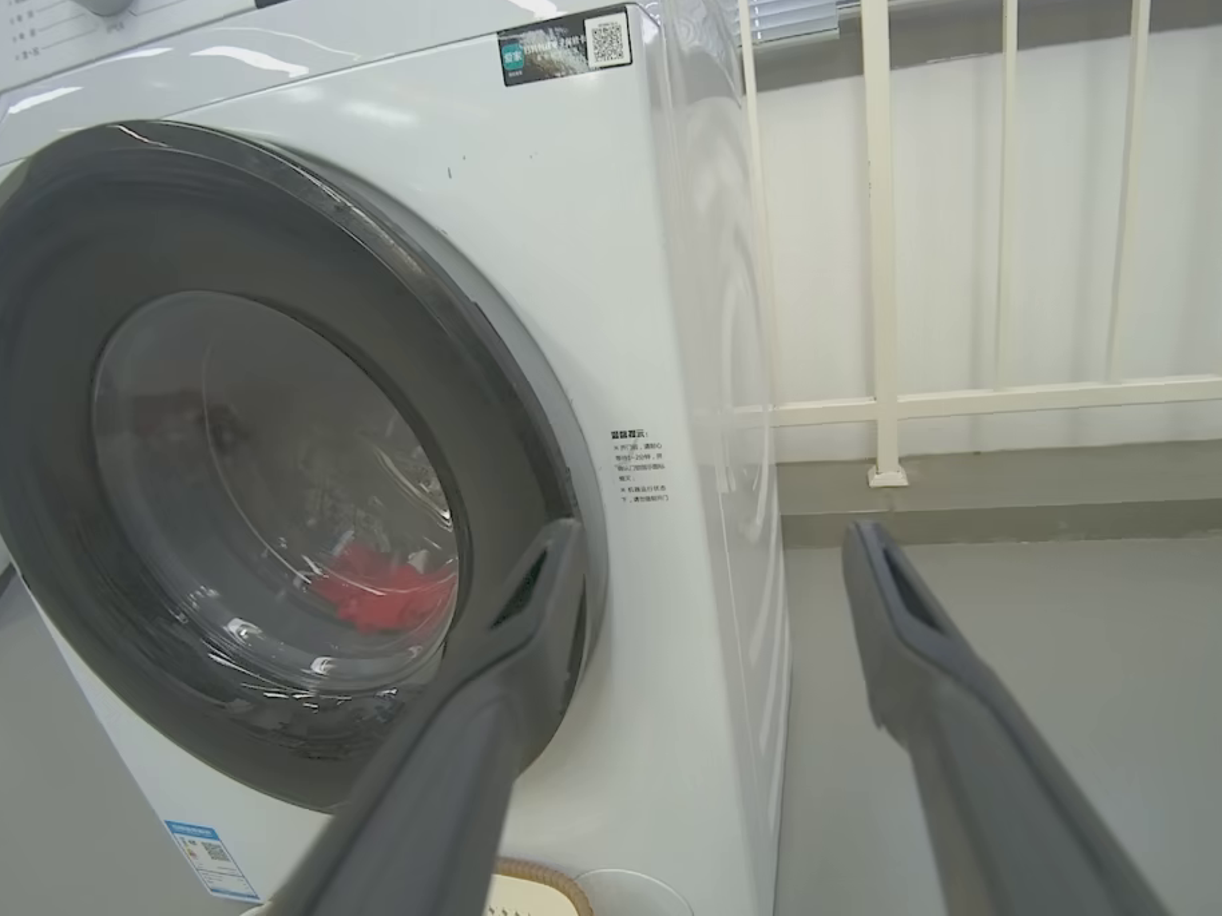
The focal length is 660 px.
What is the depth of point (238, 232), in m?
0.344
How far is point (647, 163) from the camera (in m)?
0.325
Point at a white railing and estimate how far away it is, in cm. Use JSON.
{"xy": [887, 409], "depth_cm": 131.1}
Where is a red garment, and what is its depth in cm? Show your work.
Location: (388, 597)
Opposite edges: (372, 631), (390, 559)
Span in pixels = sqrt((390 - 372)**2 + (631 - 559)**2) = 74 px
Real span ~ 6.6 cm
Depth = focal length * real span / span in pixels = 660 * 6.6 / 74 = 58.9 cm
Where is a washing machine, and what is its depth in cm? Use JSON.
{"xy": [298, 209], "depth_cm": 32.0}
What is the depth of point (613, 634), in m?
0.437
